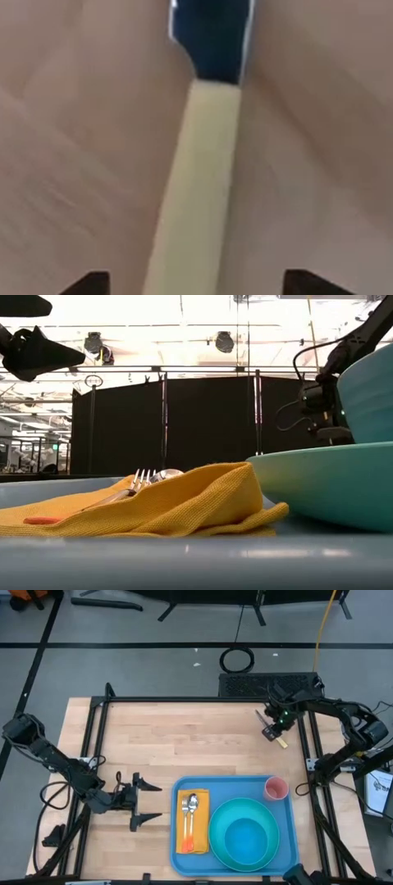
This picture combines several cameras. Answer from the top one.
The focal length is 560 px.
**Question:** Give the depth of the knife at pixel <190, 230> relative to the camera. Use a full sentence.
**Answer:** Along the camera's viewing axis, the knife at pixel <190, 230> is 12.0 cm out.

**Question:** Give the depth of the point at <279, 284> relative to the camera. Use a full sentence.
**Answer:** Along the camera's viewing axis, the point at <279, 284> is 14.0 cm out.

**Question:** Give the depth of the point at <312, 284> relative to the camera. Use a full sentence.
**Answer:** Along the camera's viewing axis, the point at <312, 284> is 9.7 cm out.

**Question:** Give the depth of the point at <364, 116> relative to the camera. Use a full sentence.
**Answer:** Along the camera's viewing axis, the point at <364, 116> is 13.0 cm out.

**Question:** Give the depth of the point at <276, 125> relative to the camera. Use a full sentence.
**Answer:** Along the camera's viewing axis, the point at <276, 125> is 12.9 cm out.

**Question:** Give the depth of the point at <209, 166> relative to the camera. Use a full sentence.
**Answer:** Along the camera's viewing axis, the point at <209, 166> is 11.8 cm out.

